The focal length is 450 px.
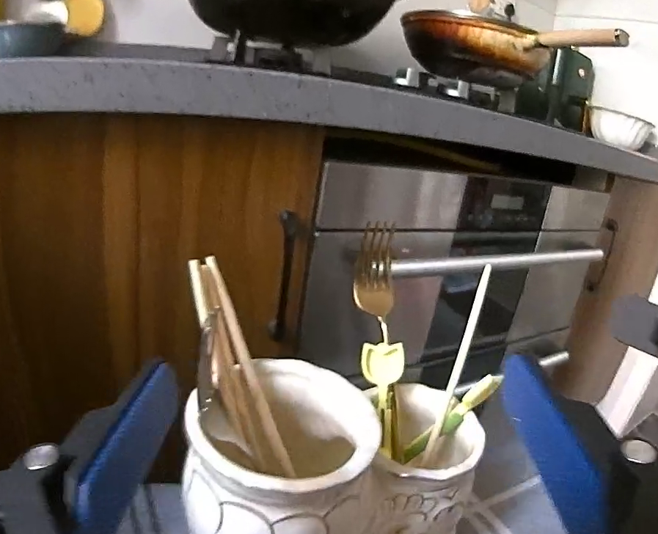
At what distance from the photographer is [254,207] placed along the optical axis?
441 millimetres

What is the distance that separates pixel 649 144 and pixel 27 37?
1.377m

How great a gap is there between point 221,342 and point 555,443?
0.489 feet

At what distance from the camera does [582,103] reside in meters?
1.058

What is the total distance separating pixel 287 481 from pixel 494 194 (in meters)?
0.520

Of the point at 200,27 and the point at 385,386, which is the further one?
the point at 200,27

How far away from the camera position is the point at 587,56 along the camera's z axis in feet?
3.616

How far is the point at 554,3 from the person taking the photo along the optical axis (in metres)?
1.159

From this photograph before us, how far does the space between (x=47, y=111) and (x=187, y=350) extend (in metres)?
0.286

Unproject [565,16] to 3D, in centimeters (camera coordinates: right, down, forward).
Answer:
(76.2, -79.7, 114.5)

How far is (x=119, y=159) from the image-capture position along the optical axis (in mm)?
364

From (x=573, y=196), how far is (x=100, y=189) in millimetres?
682

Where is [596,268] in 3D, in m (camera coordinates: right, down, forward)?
(0.529, 0.009, 0.788)

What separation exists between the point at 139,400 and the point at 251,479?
7.9cm

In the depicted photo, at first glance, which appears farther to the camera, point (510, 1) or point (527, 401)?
point (510, 1)

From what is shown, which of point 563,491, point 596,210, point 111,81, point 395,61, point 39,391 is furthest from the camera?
point 395,61

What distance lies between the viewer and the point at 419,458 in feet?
0.834

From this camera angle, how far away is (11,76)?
268mm

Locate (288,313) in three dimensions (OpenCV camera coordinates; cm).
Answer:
(-4.5, 5.3, 50.8)

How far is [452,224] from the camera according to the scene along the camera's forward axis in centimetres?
56.7

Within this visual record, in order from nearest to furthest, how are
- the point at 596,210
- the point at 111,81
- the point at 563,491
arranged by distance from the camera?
the point at 563,491, the point at 111,81, the point at 596,210

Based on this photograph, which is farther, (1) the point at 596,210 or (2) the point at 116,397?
(1) the point at 596,210

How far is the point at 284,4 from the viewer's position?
535 millimetres
